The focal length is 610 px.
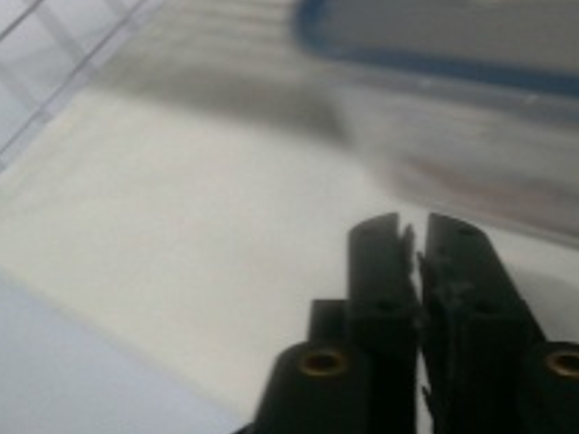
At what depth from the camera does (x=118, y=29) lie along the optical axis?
9.87 inches

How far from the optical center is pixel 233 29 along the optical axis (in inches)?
9.13

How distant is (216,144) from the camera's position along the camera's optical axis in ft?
0.637

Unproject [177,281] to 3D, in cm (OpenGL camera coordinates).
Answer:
(-2.9, -1.7, -16.6)

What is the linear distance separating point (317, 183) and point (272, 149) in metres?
0.022

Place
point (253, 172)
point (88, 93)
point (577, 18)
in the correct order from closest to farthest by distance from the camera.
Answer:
point (577, 18), point (253, 172), point (88, 93)

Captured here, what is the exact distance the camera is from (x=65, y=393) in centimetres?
17.5

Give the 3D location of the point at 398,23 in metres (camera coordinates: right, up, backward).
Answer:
(0.021, 0.036, -0.115)

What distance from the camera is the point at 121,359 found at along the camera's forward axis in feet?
0.575

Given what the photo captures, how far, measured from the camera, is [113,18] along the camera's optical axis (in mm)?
248

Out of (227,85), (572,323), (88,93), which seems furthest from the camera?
(88,93)

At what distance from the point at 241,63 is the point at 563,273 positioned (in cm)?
13.4

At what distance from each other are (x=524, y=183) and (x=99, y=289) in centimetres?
11.8

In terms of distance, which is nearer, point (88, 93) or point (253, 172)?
point (253, 172)

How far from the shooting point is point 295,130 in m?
0.186

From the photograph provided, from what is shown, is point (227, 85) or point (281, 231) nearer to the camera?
point (281, 231)

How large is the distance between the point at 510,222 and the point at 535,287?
0.050 ft

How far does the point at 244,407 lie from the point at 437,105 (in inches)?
2.97

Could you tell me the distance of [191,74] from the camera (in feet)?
0.729

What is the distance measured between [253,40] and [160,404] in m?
0.129

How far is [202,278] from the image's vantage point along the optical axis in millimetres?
163

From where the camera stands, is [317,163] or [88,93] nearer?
[317,163]

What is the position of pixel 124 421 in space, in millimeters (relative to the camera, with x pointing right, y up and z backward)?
(-43, -54, -162)
